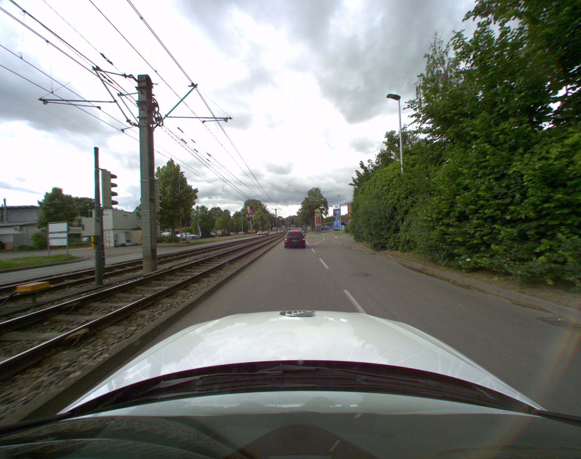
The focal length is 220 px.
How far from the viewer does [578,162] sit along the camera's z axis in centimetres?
365

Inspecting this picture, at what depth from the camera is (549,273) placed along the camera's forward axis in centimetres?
426

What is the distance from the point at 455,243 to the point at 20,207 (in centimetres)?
6605

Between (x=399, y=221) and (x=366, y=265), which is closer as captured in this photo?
(x=366, y=265)

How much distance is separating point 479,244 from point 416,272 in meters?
2.06

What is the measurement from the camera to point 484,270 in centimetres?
594

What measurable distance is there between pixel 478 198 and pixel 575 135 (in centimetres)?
205

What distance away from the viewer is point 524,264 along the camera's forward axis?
4.43 metres

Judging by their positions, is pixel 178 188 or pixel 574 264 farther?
pixel 178 188

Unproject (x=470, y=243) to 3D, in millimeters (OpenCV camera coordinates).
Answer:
(4789, 408, 5904)

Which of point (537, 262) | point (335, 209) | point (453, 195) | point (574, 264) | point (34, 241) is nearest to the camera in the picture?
point (574, 264)

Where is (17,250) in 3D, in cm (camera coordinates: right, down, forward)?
(-4364, 353, 3421)

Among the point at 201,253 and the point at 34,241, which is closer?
the point at 201,253

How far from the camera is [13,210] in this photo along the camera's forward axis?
138 feet

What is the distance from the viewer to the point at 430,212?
22.5 feet

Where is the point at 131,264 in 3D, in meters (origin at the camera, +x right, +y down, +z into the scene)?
(-7.95, 1.75, 10.62)

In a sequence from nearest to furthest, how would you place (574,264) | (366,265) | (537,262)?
(574,264) < (537,262) < (366,265)

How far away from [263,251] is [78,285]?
8.95 metres

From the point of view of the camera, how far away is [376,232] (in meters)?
12.8

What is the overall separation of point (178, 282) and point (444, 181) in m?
8.66

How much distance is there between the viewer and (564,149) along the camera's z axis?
13.5 feet

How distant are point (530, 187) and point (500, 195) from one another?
110cm

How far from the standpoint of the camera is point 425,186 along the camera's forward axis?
7873 millimetres
